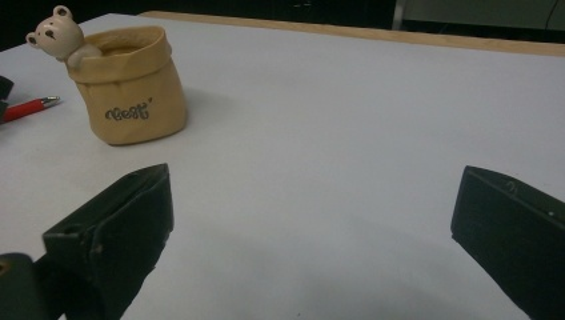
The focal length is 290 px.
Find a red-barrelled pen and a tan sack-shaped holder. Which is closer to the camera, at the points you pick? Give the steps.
Red-barrelled pen: pixel (37, 104), depth ≈ 30.6 cm
Tan sack-shaped holder: pixel (128, 82), depth ≈ 21.4 cm
Compare the depths: 21.4 < 30.6
Closer to the camera: tan sack-shaped holder
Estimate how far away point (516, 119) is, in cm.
23.4
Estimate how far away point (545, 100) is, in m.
0.249
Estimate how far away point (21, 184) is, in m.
0.225
